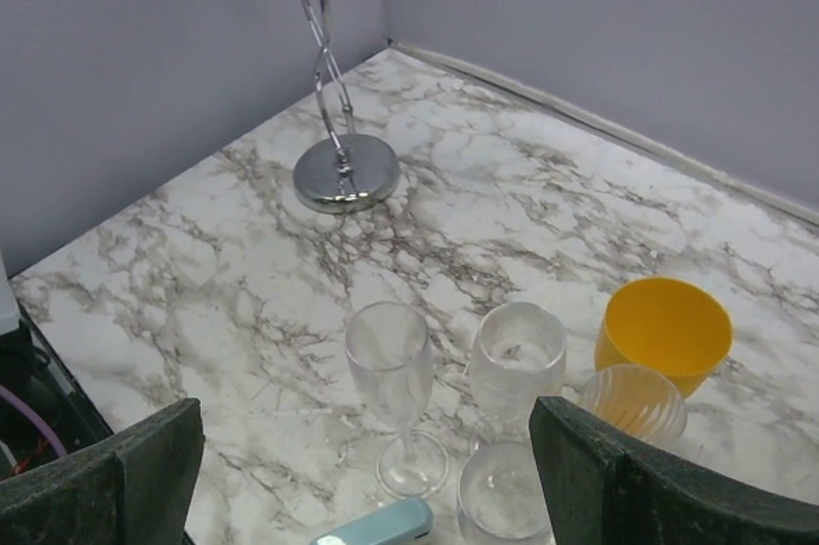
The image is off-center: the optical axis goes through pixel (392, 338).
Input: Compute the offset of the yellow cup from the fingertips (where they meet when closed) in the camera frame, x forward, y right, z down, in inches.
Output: (10.1, 8.2, -1.1)
